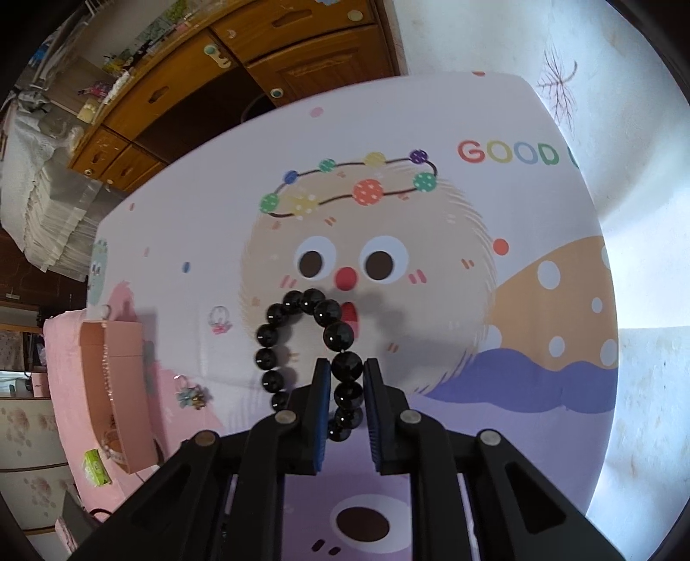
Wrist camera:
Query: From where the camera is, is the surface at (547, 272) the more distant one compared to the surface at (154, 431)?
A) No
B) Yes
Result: A)
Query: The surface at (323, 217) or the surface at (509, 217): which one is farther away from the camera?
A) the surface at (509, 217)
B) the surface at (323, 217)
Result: B)
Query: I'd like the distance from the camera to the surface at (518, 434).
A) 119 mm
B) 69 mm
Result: A)
